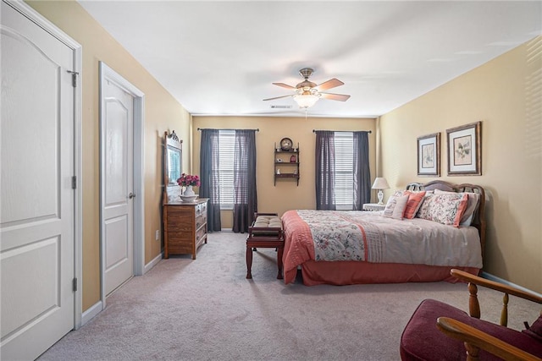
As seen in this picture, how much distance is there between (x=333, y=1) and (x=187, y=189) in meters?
3.24

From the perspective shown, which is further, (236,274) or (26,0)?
(236,274)

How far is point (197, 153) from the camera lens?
227 inches

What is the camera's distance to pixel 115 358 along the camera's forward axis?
1704mm

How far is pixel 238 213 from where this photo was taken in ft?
18.6

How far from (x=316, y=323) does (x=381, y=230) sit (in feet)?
4.48

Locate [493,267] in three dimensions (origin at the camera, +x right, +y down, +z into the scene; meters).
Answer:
(2.66, 1.05, 3.03)

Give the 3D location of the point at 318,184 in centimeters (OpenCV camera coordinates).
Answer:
(107, 10, 573)

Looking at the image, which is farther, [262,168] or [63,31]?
[262,168]

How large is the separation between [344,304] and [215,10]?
292cm

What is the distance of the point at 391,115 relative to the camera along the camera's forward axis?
17.4 ft

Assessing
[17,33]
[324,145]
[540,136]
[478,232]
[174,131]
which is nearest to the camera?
[17,33]

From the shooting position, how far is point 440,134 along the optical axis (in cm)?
387

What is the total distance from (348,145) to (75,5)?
17.0 ft

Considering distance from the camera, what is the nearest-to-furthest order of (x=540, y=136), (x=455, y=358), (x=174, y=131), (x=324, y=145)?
1. (x=455, y=358)
2. (x=540, y=136)
3. (x=174, y=131)
4. (x=324, y=145)

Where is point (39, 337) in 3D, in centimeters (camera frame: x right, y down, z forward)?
(-155, 106, 169)

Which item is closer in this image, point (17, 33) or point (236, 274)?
point (17, 33)

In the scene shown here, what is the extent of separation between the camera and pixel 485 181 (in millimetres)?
3125

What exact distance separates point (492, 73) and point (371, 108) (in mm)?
2222

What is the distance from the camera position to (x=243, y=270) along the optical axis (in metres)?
3.37

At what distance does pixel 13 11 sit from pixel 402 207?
4295 millimetres

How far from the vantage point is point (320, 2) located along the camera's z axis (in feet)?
6.74

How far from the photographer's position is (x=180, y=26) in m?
2.39
